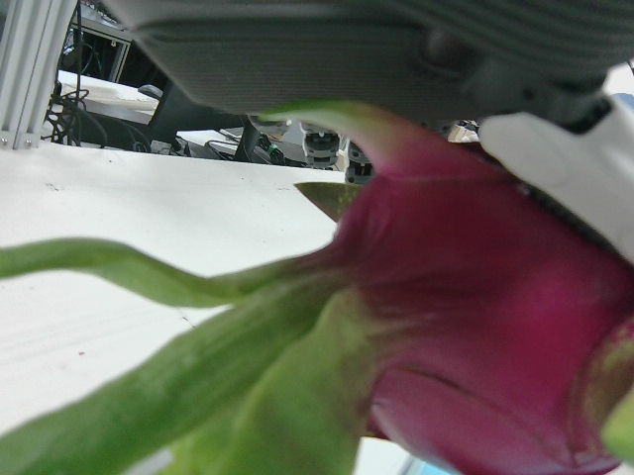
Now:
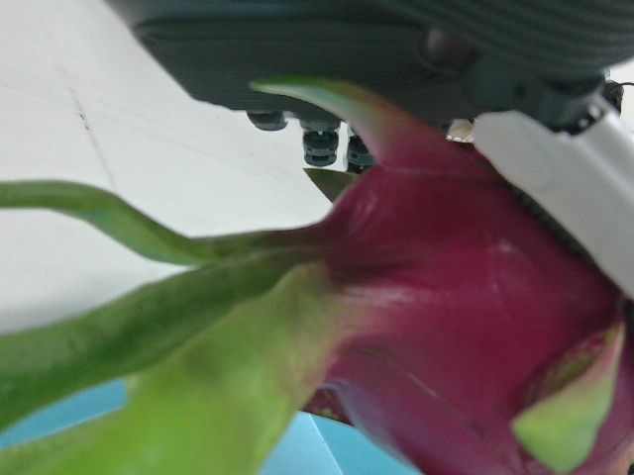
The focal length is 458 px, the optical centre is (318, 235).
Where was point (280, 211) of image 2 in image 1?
hidden
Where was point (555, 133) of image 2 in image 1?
moved
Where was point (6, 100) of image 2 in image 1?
[136, 342]
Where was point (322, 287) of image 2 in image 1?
moved
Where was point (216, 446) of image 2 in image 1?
out of view
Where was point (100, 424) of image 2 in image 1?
out of view
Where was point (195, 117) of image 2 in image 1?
[251, 256]
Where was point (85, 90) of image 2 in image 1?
hidden
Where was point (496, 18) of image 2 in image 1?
on the gripper
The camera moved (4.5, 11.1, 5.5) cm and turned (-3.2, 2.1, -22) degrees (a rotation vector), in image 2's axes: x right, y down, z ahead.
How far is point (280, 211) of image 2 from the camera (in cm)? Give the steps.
In image 1: hidden, so can't triangulate
Estimated depth ≈ 64.8 cm
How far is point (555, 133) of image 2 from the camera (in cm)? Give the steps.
In image 1: it moved, so can't triangulate
Estimated depth ≈ 7.9 cm
